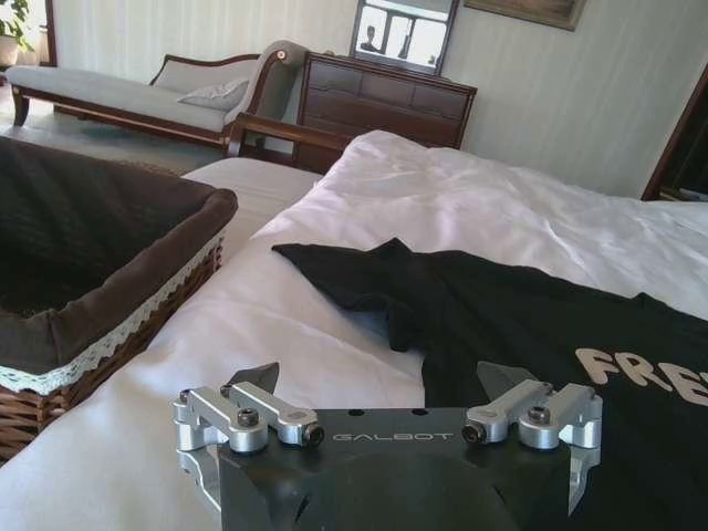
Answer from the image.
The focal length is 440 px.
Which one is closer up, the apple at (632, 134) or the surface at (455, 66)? not visible
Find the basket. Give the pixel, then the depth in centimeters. (68, 376), 25.1 centimeters
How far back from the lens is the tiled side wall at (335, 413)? not visible
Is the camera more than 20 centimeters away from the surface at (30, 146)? yes
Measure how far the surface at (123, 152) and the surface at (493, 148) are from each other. about 253.8 centimeters
